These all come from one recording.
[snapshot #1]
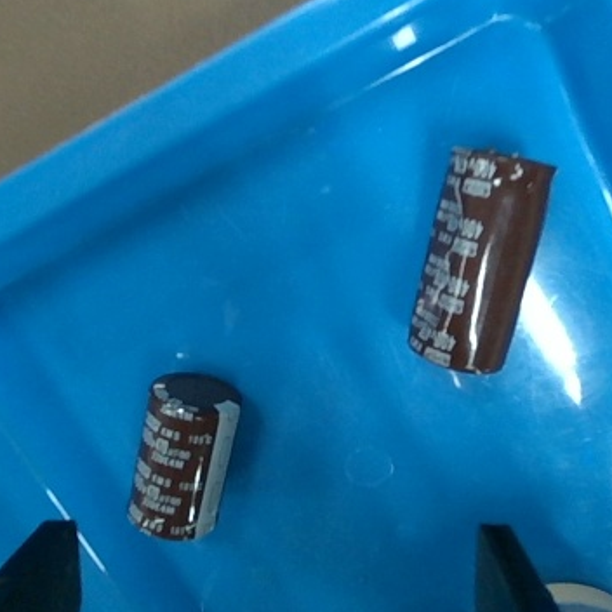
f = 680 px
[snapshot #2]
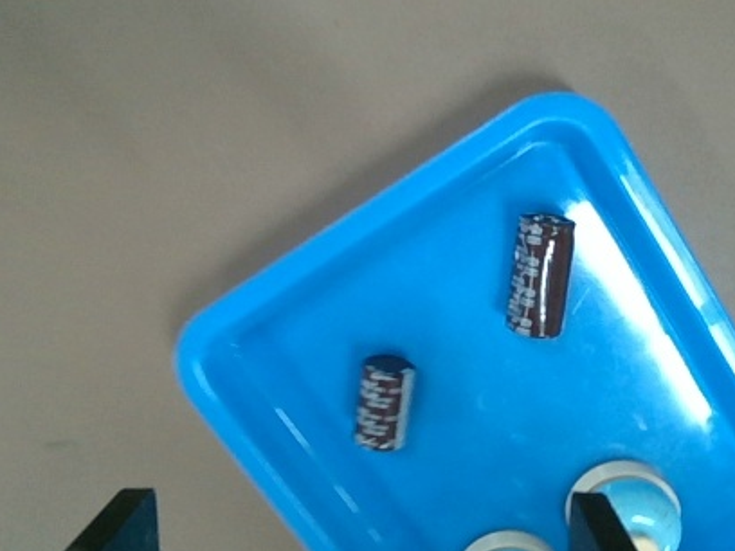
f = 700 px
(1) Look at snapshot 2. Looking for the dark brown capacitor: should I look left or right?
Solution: right
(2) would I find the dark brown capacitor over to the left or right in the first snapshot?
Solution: left
